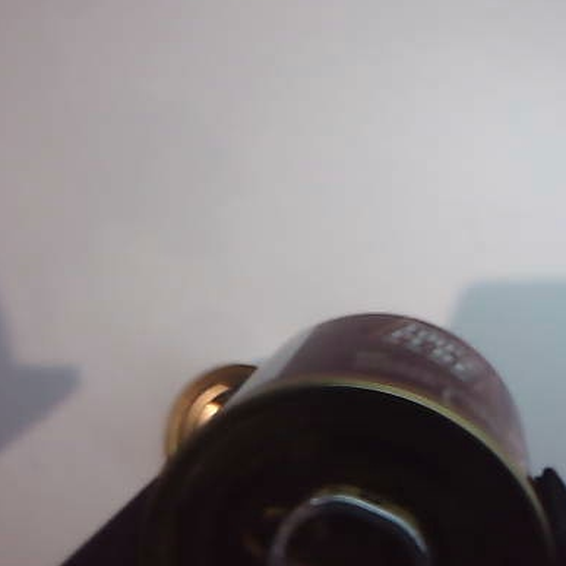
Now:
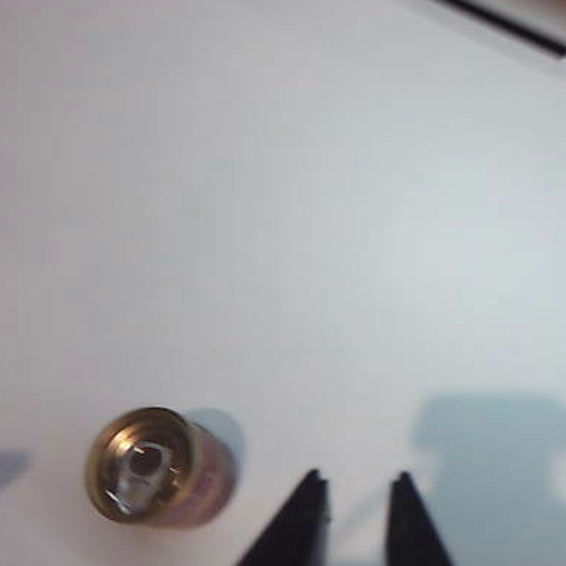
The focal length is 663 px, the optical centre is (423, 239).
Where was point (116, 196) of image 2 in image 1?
[134, 63]
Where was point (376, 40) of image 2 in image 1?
out of view
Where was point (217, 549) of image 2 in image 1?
hidden
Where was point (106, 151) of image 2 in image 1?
[119, 5]
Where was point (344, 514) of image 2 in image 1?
hidden
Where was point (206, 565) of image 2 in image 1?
hidden
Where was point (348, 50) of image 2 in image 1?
out of view
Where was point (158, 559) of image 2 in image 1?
hidden
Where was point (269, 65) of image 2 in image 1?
out of view
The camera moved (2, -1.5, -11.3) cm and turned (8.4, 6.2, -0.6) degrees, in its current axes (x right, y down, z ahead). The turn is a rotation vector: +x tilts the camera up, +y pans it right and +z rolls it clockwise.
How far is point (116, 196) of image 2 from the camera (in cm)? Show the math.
In image 1: (134, 63)
Lens distortion: small
With the camera's turn undone = (134, 63) rotated by (-8.4, -6.2, 0.6) degrees = (55, 154)
Parallax in x = 55 - 116 = -61 px
Pixels from centre = 55 - 423 = -368 px
Depth = (focal length * move right - pixels from centre * move ahead) / parallax = (663 * 2 - (-368) * (-11.3)) / (-61) = (1326 - 4158.4) / (-61) = -2832.4 / (-61) = 46.4 cm
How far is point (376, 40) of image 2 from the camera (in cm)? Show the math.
In image 1: out of view, so can't triangulate
Depth ≈ 51.6 cm
